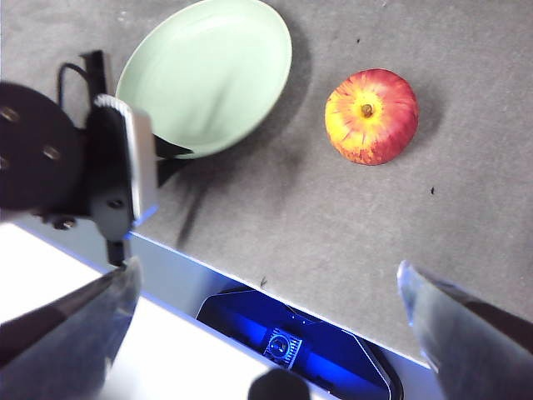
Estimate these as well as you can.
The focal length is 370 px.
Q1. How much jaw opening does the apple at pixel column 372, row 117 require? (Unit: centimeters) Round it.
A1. 7 cm.

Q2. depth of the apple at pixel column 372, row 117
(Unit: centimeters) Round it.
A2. 28 cm.

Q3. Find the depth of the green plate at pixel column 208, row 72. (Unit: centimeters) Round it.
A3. 42 cm.

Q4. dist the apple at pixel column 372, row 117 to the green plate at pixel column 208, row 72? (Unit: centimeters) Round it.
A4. 22 cm.

